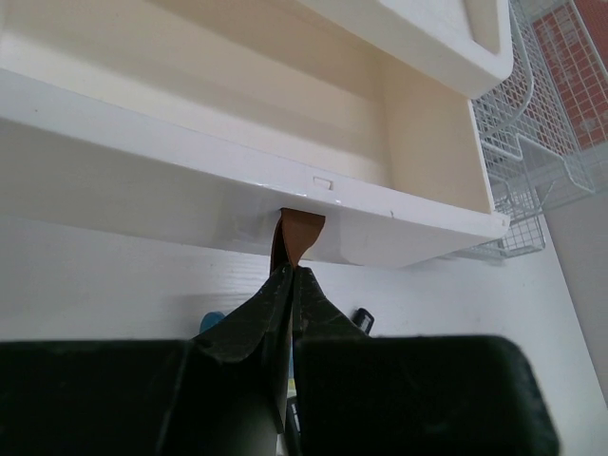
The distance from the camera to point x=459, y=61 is 19.5 cm.
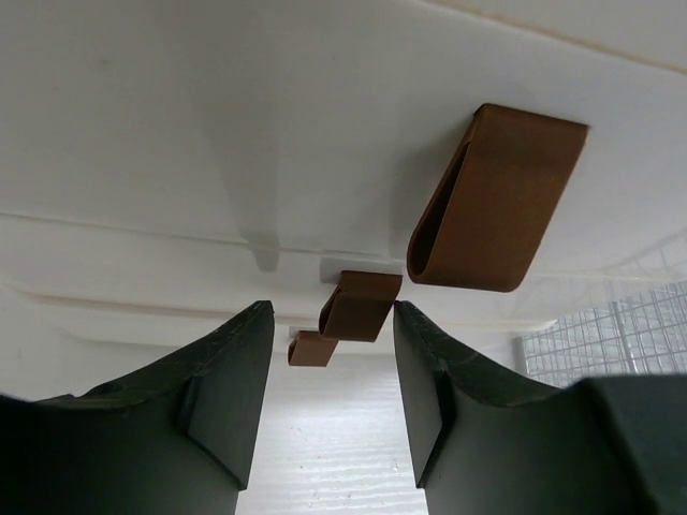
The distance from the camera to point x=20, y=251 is 11.2 cm.
